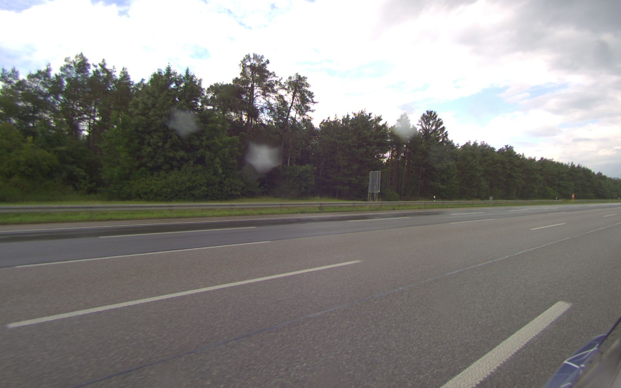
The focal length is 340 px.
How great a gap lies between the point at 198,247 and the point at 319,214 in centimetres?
1483

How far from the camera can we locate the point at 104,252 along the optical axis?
26.4 feet

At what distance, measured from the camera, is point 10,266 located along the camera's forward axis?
6376mm

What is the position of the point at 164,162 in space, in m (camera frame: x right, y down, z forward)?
(-13.32, -2.73, 30.59)

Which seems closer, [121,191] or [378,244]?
[378,244]

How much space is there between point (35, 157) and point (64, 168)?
371 cm

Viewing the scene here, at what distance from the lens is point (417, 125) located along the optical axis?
215 feet

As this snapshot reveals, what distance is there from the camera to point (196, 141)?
3193cm

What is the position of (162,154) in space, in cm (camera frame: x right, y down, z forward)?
(-1340, -342, 3034)

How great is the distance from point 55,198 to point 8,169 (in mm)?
3497

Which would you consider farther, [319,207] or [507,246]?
[319,207]

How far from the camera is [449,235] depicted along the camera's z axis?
1231 centimetres

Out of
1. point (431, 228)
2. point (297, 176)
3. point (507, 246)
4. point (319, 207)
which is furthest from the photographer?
point (297, 176)

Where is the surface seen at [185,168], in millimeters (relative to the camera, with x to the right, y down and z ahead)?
(-11473, -2279, 30860)

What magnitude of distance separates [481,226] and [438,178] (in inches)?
1905

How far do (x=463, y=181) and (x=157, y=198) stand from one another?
57869mm

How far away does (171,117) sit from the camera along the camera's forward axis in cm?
3103

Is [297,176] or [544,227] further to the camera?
[297,176]

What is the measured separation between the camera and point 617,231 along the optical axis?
1449 cm

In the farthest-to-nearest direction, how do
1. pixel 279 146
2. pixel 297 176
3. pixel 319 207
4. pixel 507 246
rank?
1. pixel 279 146
2. pixel 297 176
3. pixel 319 207
4. pixel 507 246

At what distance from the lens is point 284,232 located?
12699 millimetres

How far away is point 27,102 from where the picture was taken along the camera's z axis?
108 feet

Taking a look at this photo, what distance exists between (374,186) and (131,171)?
2289cm
